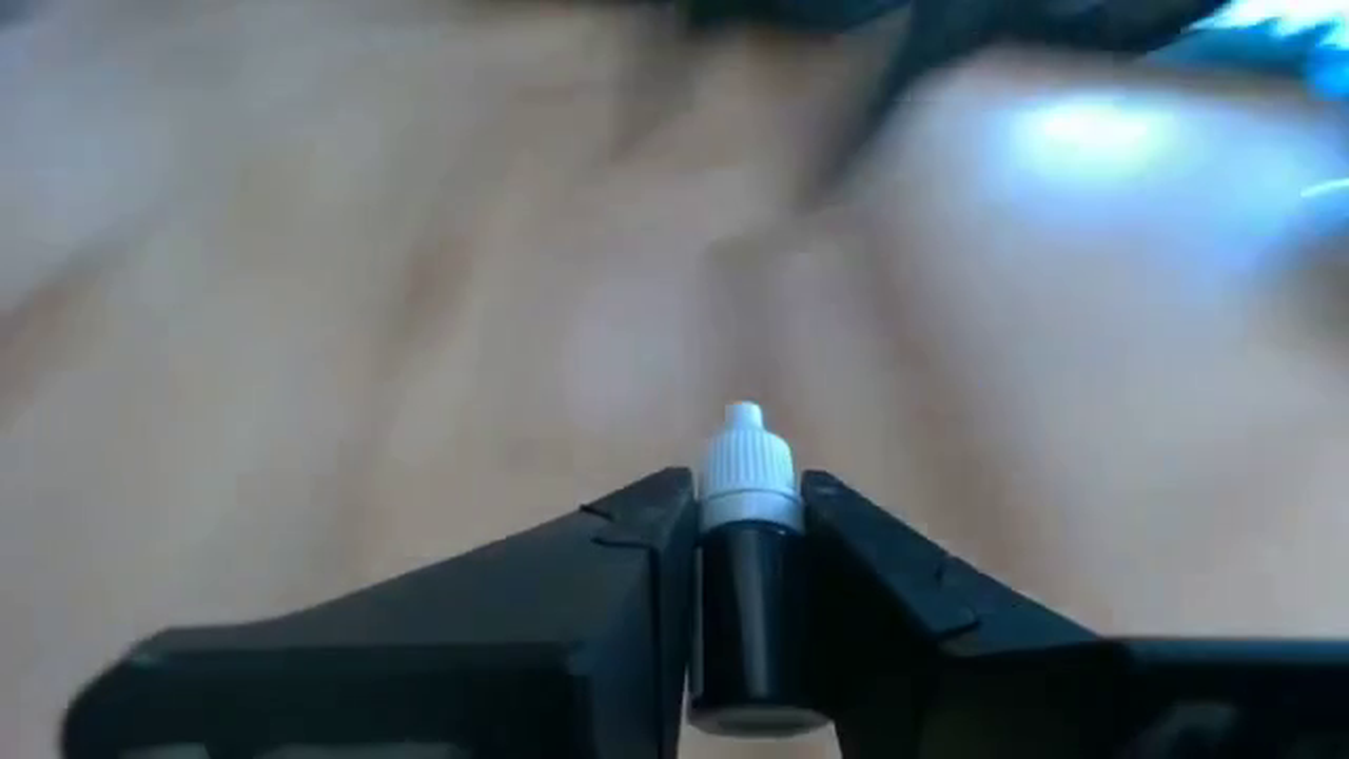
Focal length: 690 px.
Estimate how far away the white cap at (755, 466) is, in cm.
10.0
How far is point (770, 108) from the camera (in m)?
0.32
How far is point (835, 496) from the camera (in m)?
0.10
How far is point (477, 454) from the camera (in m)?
0.17
